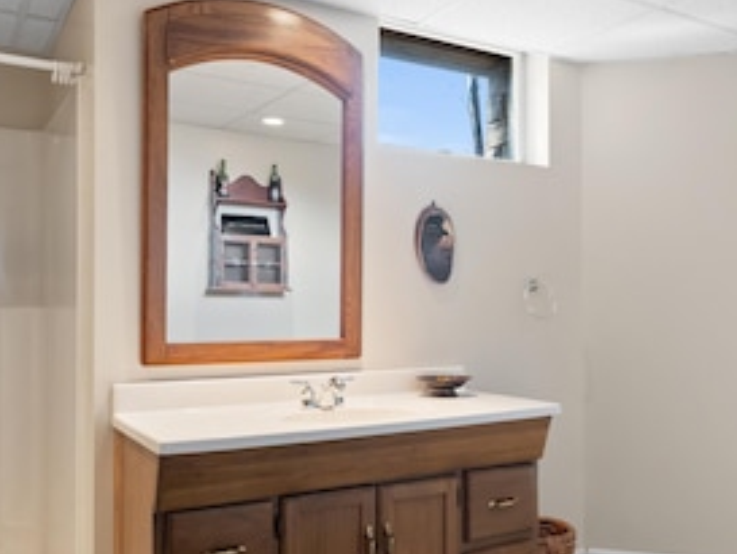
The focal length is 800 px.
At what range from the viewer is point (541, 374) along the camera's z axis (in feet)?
11.2

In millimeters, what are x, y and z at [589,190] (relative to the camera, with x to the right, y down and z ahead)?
(1006, -384, 3541)

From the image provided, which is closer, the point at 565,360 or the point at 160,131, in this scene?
the point at 160,131

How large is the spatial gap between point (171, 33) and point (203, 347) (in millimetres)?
997

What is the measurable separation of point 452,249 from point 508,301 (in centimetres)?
36

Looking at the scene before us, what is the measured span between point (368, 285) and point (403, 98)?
81 cm

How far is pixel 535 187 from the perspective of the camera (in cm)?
343

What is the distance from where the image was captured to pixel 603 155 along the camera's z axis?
3.52 meters

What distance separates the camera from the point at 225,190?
2.75 metres

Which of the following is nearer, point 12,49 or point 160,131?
point 160,131

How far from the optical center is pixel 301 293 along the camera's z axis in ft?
9.37

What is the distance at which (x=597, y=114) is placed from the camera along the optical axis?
3.54 metres

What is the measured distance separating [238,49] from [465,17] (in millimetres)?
871

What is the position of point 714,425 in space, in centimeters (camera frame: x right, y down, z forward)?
(149, 64, 327)

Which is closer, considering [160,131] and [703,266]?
[160,131]

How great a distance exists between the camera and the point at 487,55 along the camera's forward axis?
355cm

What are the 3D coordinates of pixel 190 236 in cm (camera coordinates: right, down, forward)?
(-57, -13, 267)

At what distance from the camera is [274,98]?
286 centimetres

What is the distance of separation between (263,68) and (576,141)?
1479 mm

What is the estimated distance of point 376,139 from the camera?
3057mm

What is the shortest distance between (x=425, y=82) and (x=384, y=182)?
57 cm
